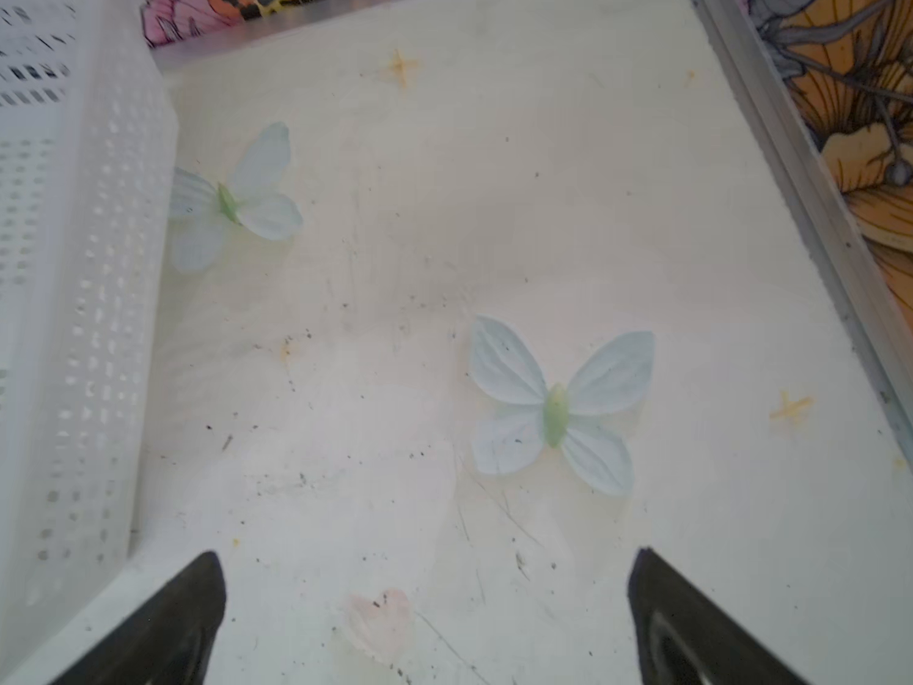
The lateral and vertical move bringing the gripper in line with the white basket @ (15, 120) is 29.0 cm to the left and 8.6 cm up.
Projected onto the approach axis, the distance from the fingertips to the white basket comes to 27.1 cm.
